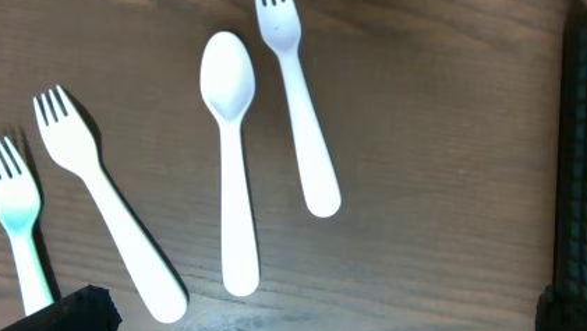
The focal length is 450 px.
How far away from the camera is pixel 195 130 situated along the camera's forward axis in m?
0.287

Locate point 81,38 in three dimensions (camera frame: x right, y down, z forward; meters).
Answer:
(-0.131, -0.079, 0.286)

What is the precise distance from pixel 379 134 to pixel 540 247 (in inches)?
5.13

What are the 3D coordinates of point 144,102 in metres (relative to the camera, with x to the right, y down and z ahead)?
(-0.092, -0.039, 0.287)

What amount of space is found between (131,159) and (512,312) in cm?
26.2

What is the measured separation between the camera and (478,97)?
291mm

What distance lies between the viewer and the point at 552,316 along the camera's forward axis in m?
0.086

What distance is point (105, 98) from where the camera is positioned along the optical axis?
28.6 centimetres

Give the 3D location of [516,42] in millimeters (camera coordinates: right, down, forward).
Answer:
(150, -82, 292)

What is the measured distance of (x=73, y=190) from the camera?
28.5 cm

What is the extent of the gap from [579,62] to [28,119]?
34.4 centimetres

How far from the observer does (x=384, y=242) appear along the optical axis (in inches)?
11.34

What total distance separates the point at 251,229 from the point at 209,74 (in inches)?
3.89

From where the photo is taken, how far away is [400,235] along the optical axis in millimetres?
288

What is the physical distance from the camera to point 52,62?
0.938 feet

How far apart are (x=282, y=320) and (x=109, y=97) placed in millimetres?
175

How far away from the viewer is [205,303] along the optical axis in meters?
0.285

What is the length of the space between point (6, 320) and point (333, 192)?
0.694 ft
